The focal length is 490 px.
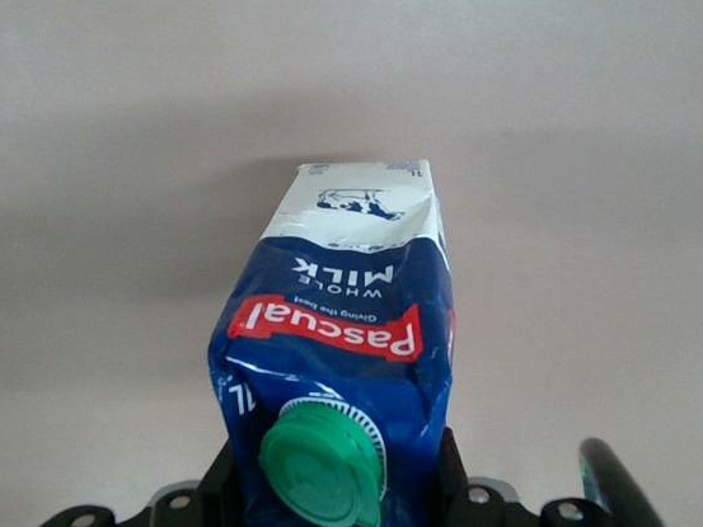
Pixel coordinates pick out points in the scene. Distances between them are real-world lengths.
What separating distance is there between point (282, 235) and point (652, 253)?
429mm

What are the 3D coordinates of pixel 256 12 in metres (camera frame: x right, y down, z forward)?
(-0.076, -0.201, 0.397)

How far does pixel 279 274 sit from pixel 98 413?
0.497m

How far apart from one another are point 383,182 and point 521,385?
381 millimetres

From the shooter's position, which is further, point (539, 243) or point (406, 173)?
point (539, 243)

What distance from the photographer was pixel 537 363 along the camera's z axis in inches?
20.76

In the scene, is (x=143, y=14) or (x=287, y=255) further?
(x=143, y=14)

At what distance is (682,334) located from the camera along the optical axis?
51.2 cm

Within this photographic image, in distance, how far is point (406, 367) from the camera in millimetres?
127

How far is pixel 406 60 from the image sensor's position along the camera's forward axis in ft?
1.342

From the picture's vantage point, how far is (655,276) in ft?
1.591

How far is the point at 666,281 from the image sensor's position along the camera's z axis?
1.597ft

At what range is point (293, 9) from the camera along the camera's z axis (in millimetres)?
396

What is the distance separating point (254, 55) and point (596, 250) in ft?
1.196

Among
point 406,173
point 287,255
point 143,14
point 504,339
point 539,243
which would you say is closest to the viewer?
point 287,255

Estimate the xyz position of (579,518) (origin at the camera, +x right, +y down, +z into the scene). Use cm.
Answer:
(4.8, 5.4, 9.9)

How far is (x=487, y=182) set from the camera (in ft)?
1.472

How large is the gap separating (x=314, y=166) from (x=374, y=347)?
16.7 cm

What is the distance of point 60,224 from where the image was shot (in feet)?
1.539

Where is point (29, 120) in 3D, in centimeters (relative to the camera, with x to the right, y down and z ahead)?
(-27.5, -12.3, 43.2)

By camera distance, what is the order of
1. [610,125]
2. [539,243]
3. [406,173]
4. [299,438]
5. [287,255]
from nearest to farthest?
[299,438], [287,255], [406,173], [610,125], [539,243]

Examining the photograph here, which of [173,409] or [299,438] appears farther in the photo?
[173,409]

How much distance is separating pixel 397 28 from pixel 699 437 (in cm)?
58.2
